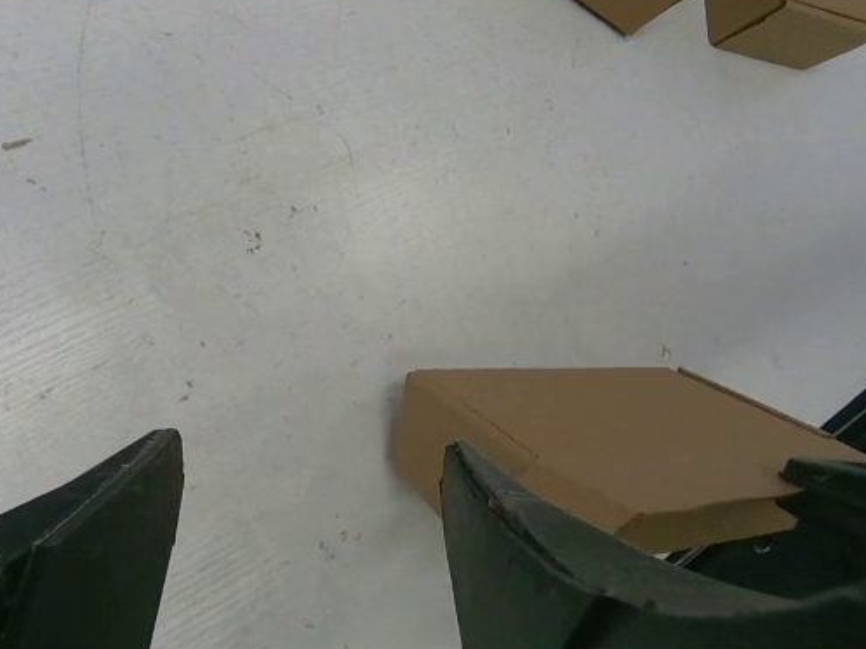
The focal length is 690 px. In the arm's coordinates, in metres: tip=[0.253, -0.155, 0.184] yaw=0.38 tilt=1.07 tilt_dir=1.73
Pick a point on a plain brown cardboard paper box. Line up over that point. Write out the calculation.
Plain brown cardboard paper box: at (658, 456)
Going straight down, the gripper lands at: (183, 461)
Gap right in the picture ≈ 0.161 m
Gap up in the picture ≈ 0.004 m
Picture right, in the arm's axes = (cos(yaw), sin(yaw)) = (cos(0.38), sin(0.38)) = (0.929, 0.371)
Picture up, in the arm's axes = (-sin(yaw), cos(yaw)) = (-0.371, 0.929)
Move = gap right * picture right + gap up * picture up = 0.161 * (0.929, 0.371) + 0.004 * (-0.371, 0.929) = (0.148, 0.063) m
Goal = tip + move = (0.253, -0.155) + (0.148, 0.063) = (0.401, -0.092) m
Distance to move = sqrt(0.148^2 + 0.063^2) = 0.161 m
Already lined up (within 0.02 m)? 0.161 >= 0.02, so no
